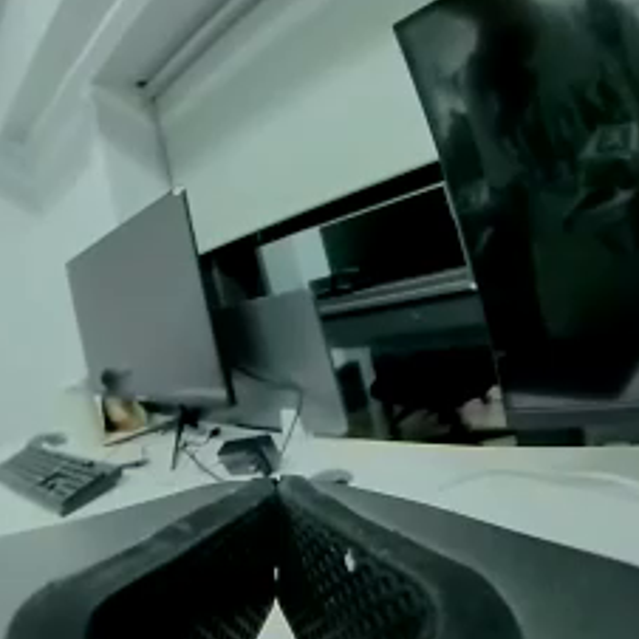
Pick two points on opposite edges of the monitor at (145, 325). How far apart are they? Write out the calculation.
True span ≈ 35.6 cm
Opposite edges: (123, 224), (163, 404)
Span in the image = √((163 − 123)² + (404 − 224)²) = 184 px
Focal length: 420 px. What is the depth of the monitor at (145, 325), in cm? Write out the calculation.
Distance = focal length × true span ÷ span in the image = 420 × 35.6 ÷ 184 = 81.3 cm
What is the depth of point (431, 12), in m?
0.297
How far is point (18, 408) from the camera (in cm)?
155.1
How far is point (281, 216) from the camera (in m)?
1.022
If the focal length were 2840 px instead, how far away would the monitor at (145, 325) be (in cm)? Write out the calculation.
Distance = focal length × true span ÷ span in the image = 2840 × 35.6 ÷ 184 = 549.5 cm
